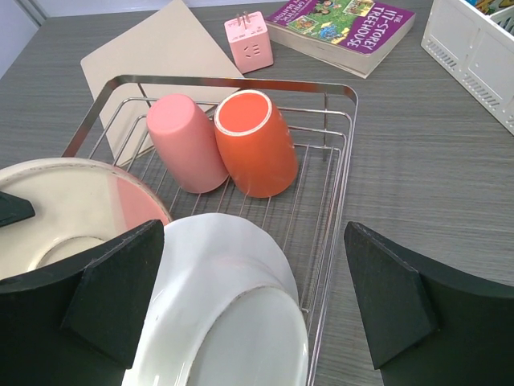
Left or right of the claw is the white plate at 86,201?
left
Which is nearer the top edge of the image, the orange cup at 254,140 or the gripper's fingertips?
the orange cup at 254,140
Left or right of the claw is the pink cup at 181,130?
left
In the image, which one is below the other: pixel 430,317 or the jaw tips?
pixel 430,317
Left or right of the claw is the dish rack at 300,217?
right
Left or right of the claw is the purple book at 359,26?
right
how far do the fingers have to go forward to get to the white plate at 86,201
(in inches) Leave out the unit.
3.3
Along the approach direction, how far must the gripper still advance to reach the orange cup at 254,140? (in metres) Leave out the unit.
0.142
